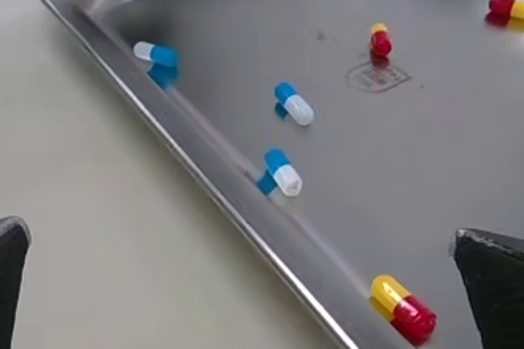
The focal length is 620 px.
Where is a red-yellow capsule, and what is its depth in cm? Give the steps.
Pixel: (402, 305)
Opposite edges: (373, 281), (429, 337)
Size in pixels = √((429 − 373)² + (337 − 281)²) = 79 px
True size ≈ 2.0 cm
Distance from the camera = focal length × true size / size in pixels = 620 × 2.0 / 79 = 15.7 cm
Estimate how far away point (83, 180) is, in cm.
22.4
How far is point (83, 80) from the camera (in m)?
0.27
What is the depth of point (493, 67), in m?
0.25
